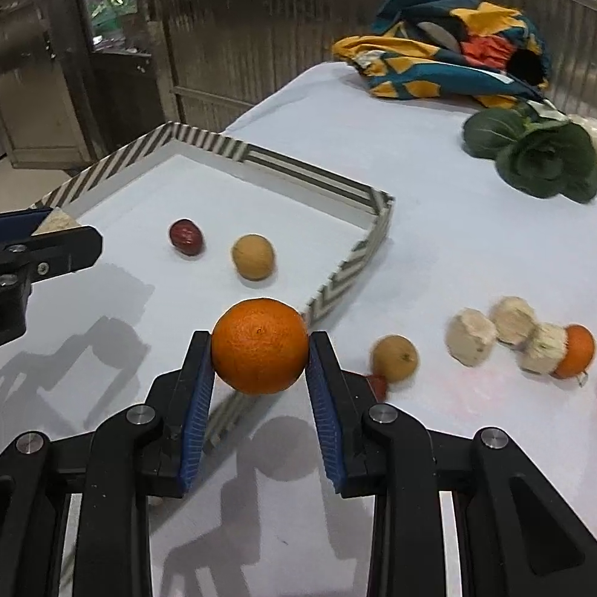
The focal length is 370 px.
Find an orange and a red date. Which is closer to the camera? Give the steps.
Orange: pixel (257, 348), depth ~ 10.7 cm
Red date: pixel (184, 233), depth ~ 24.9 cm
Comparison: 10.7 < 24.9
Closer: orange
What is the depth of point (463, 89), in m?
0.385
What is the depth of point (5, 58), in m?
1.529
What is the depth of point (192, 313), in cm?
22.1
